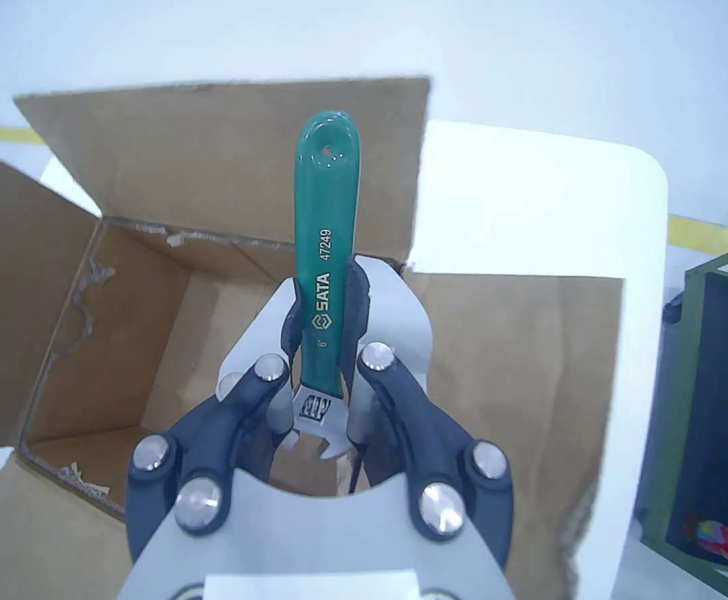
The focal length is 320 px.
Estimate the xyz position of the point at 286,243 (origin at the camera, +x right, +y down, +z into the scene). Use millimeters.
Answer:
(-65, -45, 252)

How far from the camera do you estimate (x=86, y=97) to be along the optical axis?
17.5 cm

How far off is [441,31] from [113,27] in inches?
71.18

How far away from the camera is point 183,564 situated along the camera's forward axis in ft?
0.158

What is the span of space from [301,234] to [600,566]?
42.5 cm

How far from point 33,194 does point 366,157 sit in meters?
0.267

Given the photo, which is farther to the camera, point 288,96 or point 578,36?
point 578,36

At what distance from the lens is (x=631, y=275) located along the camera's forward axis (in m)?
0.370

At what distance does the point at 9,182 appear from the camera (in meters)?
0.196

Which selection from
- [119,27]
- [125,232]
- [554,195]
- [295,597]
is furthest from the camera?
[119,27]

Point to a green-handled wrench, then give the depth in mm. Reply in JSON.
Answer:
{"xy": [323, 211], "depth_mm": 111}

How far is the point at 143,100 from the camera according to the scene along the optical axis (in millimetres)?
172

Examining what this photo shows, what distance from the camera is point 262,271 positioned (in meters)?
0.348

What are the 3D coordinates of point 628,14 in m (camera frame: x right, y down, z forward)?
(1.017, -1.083, 1.157)

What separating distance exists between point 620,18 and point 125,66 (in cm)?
222.5

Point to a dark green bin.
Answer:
[716, 413]

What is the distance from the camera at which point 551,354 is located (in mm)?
362

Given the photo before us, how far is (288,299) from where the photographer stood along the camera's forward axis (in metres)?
0.114

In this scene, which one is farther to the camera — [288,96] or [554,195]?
[554,195]
